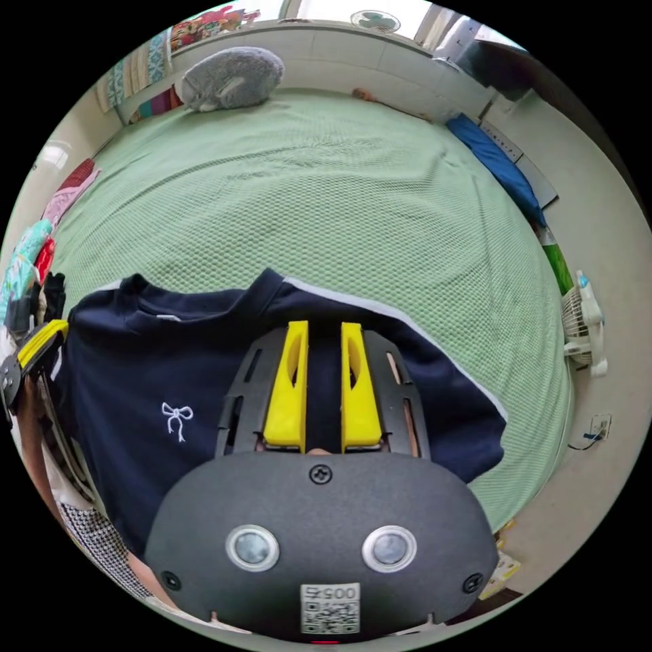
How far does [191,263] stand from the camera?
196 millimetres

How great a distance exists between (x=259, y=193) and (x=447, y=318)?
330 millimetres

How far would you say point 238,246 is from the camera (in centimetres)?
20.9

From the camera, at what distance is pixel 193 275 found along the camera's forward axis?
193 mm

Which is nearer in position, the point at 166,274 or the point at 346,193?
the point at 166,274

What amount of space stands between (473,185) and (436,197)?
0.905 ft

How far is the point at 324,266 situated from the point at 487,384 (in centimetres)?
27.8

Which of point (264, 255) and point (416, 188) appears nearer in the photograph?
point (264, 255)

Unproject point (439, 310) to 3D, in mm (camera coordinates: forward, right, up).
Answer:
(224, 146, 25)

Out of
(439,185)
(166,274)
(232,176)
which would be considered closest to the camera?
(166,274)

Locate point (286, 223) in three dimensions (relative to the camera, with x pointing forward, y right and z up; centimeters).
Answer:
(22.7, -5.6, 14.0)

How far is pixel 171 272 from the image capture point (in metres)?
0.189

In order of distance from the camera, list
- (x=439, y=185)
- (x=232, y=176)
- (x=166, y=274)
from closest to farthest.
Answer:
(x=166, y=274) → (x=232, y=176) → (x=439, y=185)

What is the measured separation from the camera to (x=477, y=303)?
0.240 meters

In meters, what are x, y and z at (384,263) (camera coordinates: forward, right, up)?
(0.229, 0.071, 0.084)

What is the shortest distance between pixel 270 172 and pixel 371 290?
0.918ft

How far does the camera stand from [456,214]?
29.7 cm

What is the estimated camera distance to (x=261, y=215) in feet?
0.741

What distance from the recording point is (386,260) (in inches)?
9.13

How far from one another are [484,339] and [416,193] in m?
0.293

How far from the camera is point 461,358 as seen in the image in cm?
21.3

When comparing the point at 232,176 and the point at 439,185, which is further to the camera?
the point at 439,185

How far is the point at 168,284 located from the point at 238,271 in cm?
9.7
